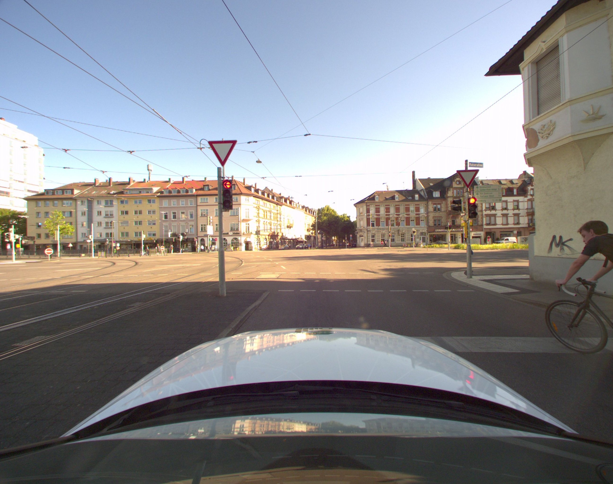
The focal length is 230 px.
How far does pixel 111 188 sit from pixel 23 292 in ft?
236

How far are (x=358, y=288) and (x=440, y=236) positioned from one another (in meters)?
58.6

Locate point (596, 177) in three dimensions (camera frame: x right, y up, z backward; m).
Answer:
(7.33, 1.59, -5.89)

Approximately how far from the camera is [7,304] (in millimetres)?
5754

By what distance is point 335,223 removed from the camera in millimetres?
69959

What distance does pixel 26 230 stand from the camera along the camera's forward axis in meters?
61.5

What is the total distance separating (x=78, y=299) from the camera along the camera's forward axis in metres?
6.03

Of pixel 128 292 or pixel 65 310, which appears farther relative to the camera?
pixel 128 292

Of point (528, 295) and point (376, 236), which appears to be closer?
point (528, 295)

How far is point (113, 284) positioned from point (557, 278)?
12.1 meters

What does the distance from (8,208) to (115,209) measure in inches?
1972

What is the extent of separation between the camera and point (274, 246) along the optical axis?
7204 centimetres

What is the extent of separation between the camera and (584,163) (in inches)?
240

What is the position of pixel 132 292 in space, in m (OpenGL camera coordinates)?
(-5.40, -1.55, -6.95)

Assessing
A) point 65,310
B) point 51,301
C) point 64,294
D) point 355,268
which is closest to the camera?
point 65,310

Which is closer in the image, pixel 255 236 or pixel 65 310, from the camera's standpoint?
pixel 65 310

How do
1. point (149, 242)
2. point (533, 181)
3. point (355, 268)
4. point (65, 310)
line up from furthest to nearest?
point (149, 242)
point (355, 268)
point (533, 181)
point (65, 310)

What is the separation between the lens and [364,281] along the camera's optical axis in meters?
8.52

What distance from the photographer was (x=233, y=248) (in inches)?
2285

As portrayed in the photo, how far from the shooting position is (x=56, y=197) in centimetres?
5858

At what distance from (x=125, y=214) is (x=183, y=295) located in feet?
225

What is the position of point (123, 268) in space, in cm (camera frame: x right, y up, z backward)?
(-1190, -176, -1455)

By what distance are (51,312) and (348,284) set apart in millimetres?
7522
